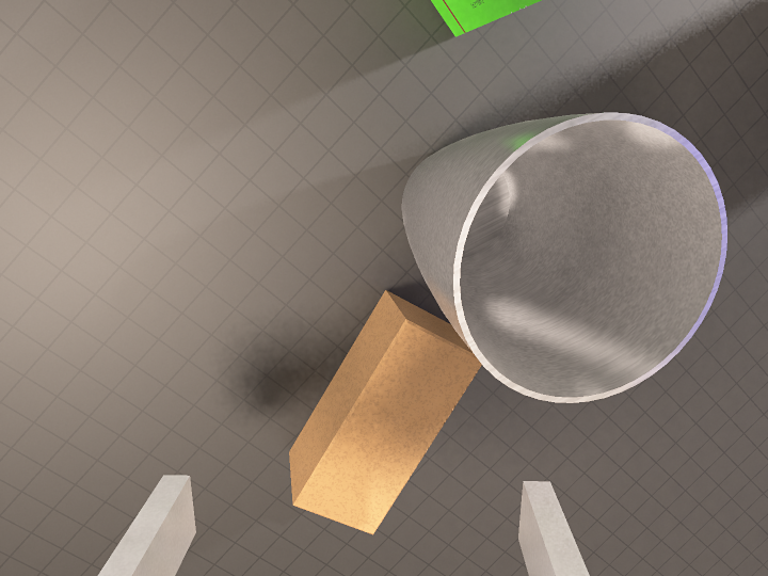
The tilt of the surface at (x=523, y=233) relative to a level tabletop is 80°.
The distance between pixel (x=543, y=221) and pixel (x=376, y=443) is 90 mm.
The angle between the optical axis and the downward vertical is 20°.
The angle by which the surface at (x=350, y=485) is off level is 0°.
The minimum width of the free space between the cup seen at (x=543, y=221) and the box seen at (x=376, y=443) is 13 mm.
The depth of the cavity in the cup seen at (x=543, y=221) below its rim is 87 mm.
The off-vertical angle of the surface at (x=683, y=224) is 2°.
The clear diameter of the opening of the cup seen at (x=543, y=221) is 58 mm.
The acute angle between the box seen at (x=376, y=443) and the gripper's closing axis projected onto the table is 59°.
